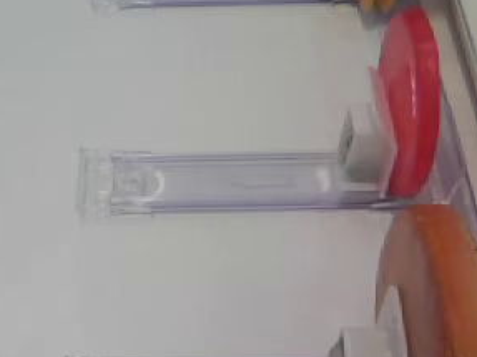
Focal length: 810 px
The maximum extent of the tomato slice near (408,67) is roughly 7.7 centimeters.
